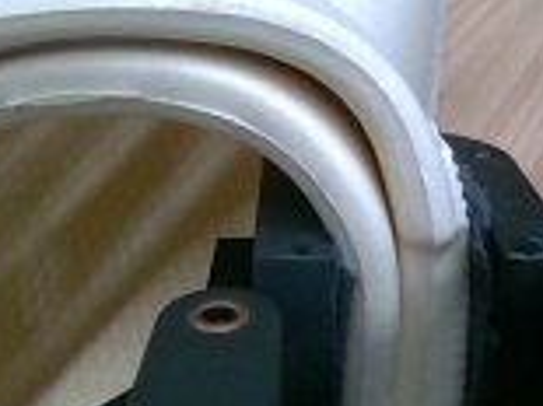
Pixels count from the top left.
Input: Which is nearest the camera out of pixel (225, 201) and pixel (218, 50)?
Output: pixel (218, 50)
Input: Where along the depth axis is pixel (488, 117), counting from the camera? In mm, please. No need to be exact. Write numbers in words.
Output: two hundred ten millimetres
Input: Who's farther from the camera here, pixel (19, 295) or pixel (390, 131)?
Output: pixel (19, 295)
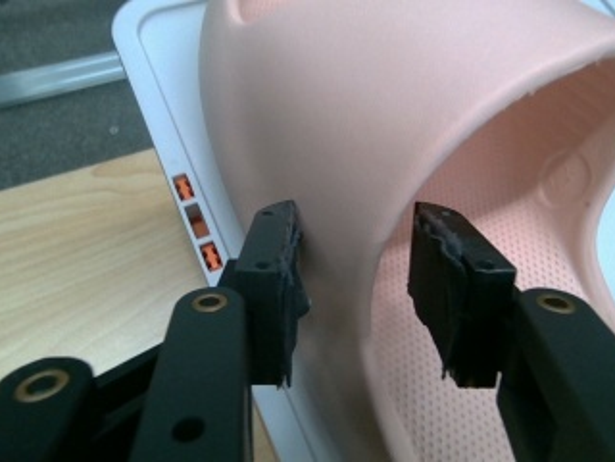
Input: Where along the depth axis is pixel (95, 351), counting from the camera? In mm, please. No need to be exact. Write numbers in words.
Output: two hundred eighty millimetres
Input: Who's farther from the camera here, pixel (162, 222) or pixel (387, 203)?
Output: pixel (162, 222)
